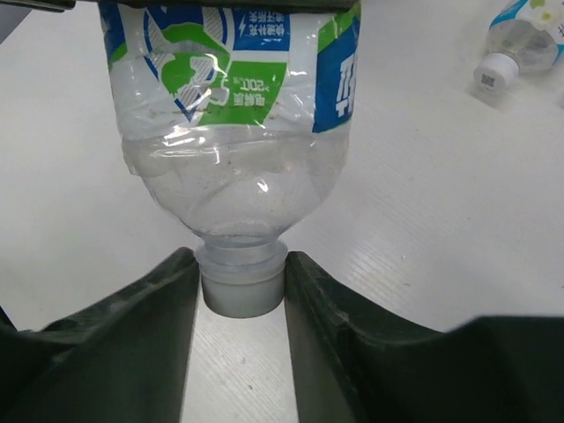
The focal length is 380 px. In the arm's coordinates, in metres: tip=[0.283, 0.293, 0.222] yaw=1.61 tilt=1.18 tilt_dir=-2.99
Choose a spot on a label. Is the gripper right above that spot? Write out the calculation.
Label: pixel (214, 65)
Where the gripper would land: (240, 256)
Gap right in the image ≈ 0.010 m (as if seen from straight overhead; perspective puts the point's pixel left of the landing spot)
Gap up in the image ≈ 0.037 m
Image right, in the arm's axes = (cos(yaw), sin(yaw)) = (cos(1.61), sin(1.61)) = (-0.039, 0.999)
Image up, in the arm's axes = (-sin(yaw), cos(yaw)) = (-0.999, -0.039)
Move = gap right × image right + gap up × image up = 0.010 × (-0.039, 0.999) + 0.037 × (-0.999, -0.039) = (-0.037, 0.009) m
New position = tip + move = (0.283, 0.293) + (-0.037, 0.009) = (0.246, 0.302) m
Distance to move = √((-0.037)² + 0.009²) = 0.038 m
Lined up (within 0.02 m)? 0.038 ≥ 0.02, so no
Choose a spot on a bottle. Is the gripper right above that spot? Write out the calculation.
Bottle: pixel (232, 96)
Where the gripper would land: (240, 256)
Gap right in the image ≈ 0.014 m (as if seen from straight overhead; perspective puts the point's pixel left of the landing spot)
Gap up in the image ≈ 0.030 m
Image right, in the arm's axes = (cos(yaw), sin(yaw)) = (cos(1.61), sin(1.61)) = (-0.039, 0.999)
Image up, in the arm's axes = (-sin(yaw), cos(yaw)) = (-0.999, -0.039)
Move = gap right × image right + gap up × image up = 0.014 × (-0.039, 0.999) + 0.030 × (-0.999, -0.039) = (-0.031, 0.013) m
New position = tip + move = (0.283, 0.293) + (-0.031, 0.013) = (0.252, 0.306) m
Distance to move = √((-0.031)² + 0.013²) = 0.034 m
Lined up (within 0.02 m)? 0.034 ≥ 0.02, so no
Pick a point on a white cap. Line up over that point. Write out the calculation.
White cap: pixel (497, 70)
Where the gripper would land: (240, 256)
Gap right in the image ≈ 0.173 m
Gap up in the image ≈ 0.176 m
Image right, in the arm's axes = (cos(yaw), sin(yaw)) = (cos(1.61), sin(1.61)) = (-0.039, 0.999)
Image up, in the arm's axes = (-sin(yaw), cos(yaw)) = (-0.999, -0.039)
Move = gap right × image right + gap up × image up = 0.173 × (-0.039, 0.999) + 0.176 × (-0.999, -0.039) = (-0.183, 0.166) m
New position = tip + move = (0.283, 0.293) + (-0.183, 0.166) = (0.100, 0.459) m
Distance to move = √((-0.183)² + 0.166²) = 0.247 m
Lined up before the move (within 0.02 m)? 0.247 ≥ 0.02, so no
